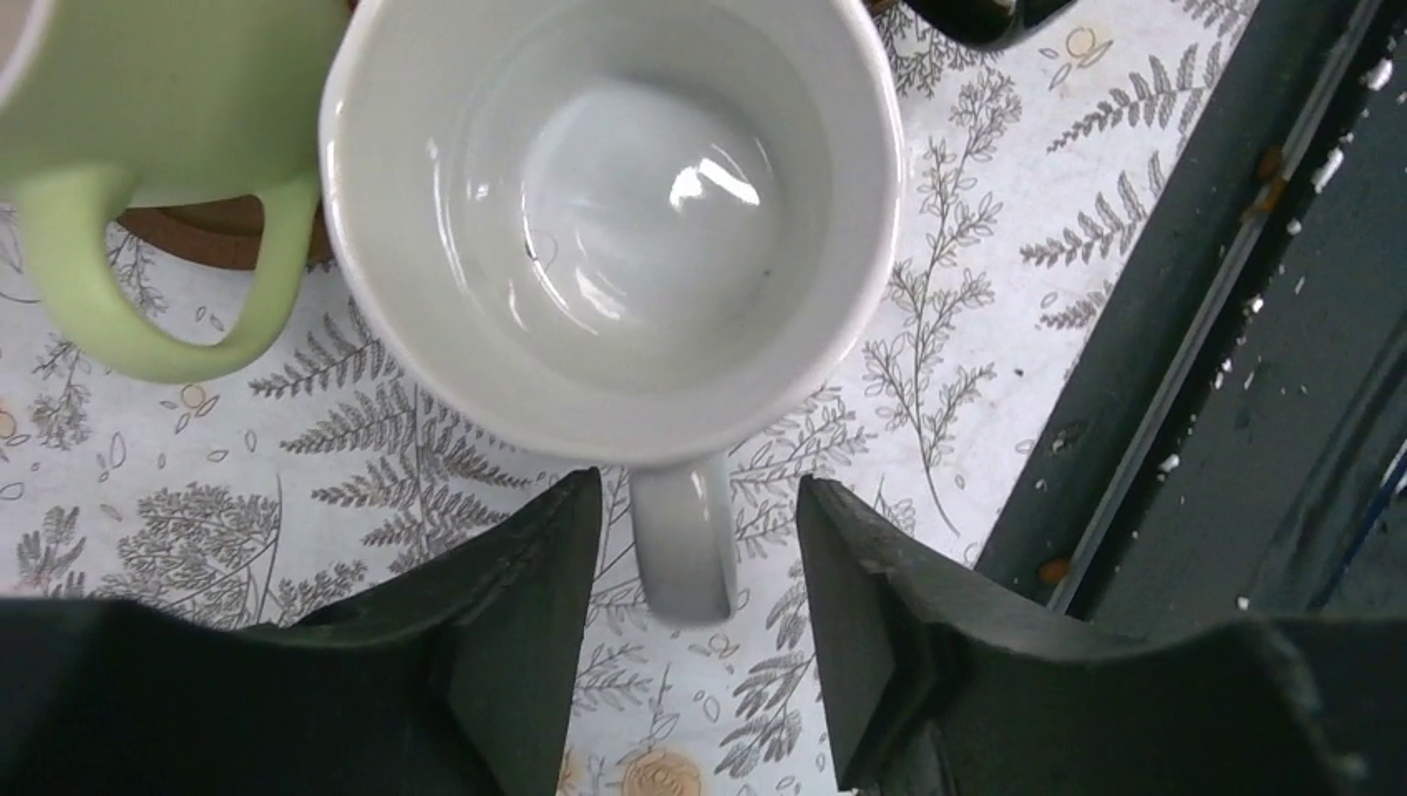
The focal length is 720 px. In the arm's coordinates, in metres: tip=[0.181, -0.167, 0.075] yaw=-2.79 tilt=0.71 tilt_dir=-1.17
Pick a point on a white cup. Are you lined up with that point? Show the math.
White cup: at (613, 165)
Going straight down, the gripper lands at: (696, 495)
Offset right in the picture ≈ -0.015 m
Offset up in the picture ≈ 0.065 m
Picture right, in the arm's axes = (cos(yaw), sin(yaw)) = (cos(-2.79), sin(-2.79)) = (-0.939, -0.344)
Picture up, in the arm's axes = (-sin(yaw), cos(yaw)) = (0.344, -0.939)
Move = offset right * picture right + offset up * picture up = -0.015 * (-0.939, -0.344) + 0.065 * (0.344, -0.939) = (0.036, -0.056) m
Goal = tip + move = (0.181, -0.167) + (0.036, -0.056) = (0.217, -0.223) m
Length of the move = sqrt(0.036^2 + (-0.056)^2) = 0.067 m
Lined up (within 0.02 m)? 0.067 >= 0.02, so no
